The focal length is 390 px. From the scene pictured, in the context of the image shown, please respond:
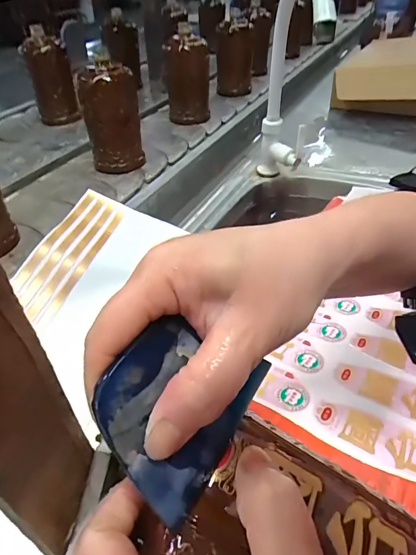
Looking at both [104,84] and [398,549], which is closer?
[398,549]

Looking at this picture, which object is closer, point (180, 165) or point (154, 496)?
point (154, 496)

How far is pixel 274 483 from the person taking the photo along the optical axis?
0.449ft

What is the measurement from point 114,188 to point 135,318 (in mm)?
507

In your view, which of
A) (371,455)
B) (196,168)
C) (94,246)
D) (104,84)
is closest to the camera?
(371,455)

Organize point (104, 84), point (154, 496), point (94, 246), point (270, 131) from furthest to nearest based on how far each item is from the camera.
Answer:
point (270, 131) → point (104, 84) → point (94, 246) → point (154, 496)

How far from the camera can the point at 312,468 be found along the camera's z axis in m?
0.168

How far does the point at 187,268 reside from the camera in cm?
15.6

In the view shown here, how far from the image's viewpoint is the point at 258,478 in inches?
5.50

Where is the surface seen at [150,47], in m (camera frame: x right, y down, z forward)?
(-0.130, -0.519, 0.879)

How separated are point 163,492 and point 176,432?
0.079 ft

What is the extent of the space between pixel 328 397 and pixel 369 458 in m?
0.057

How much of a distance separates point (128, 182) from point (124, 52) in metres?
0.511

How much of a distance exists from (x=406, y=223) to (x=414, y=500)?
19.1cm

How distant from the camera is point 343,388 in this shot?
0.342 meters

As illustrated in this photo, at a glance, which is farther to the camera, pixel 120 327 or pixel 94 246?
pixel 94 246

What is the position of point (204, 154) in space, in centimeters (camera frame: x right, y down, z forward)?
(-0.6, -22.5, 71.3)

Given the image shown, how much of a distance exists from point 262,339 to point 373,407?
221 mm

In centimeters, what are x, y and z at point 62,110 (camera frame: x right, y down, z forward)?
(-30.7, -35.2, 82.0)

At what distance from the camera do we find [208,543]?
0.475 feet

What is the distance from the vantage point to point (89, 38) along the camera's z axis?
48.84 inches

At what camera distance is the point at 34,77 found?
77.7 centimetres

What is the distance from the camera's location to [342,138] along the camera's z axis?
2.732 ft
